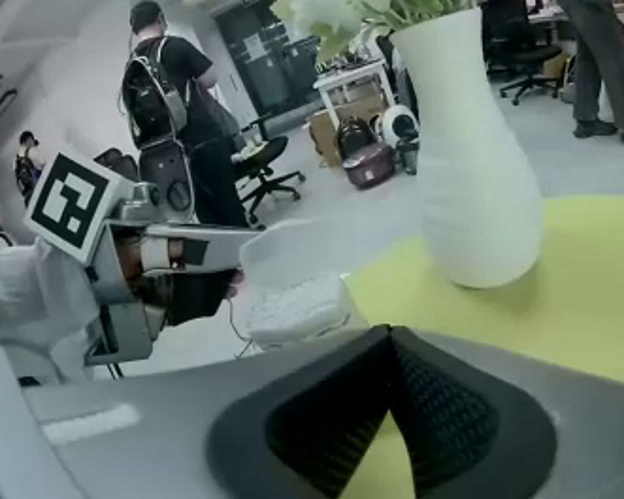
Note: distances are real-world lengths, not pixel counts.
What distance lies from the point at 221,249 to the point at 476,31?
0.233 metres

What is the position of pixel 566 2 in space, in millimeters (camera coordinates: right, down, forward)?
(1227, -1229, 718)

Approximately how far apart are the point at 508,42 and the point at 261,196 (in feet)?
8.664

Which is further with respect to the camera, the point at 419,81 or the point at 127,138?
the point at 127,138

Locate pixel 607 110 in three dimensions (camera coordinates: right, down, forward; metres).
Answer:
(1.740, -0.779, 0.980)

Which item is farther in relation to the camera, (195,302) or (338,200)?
(338,200)

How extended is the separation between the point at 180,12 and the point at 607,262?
16.634 ft

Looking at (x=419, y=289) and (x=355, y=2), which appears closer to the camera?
(x=355, y=2)

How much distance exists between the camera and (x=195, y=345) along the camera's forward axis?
144.8 centimetres

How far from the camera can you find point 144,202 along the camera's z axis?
0.776 feet

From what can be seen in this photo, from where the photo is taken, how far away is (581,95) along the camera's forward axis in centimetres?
102.4

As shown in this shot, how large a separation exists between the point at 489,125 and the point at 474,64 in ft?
0.128

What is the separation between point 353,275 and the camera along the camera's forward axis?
0.311 meters

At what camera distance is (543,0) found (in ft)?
5.730

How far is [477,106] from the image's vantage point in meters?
0.136

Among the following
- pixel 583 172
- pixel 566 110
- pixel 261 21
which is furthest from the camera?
pixel 261 21

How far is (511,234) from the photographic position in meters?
0.160

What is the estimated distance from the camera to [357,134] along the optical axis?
6.585ft

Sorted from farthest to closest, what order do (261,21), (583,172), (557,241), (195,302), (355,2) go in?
(261,21) > (583,172) > (195,302) > (557,241) > (355,2)

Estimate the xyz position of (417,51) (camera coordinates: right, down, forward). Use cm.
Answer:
(5.5, -11.0, 12.7)

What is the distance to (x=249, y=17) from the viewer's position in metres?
3.913

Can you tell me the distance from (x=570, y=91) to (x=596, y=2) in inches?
41.65

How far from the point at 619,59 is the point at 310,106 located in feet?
15.400
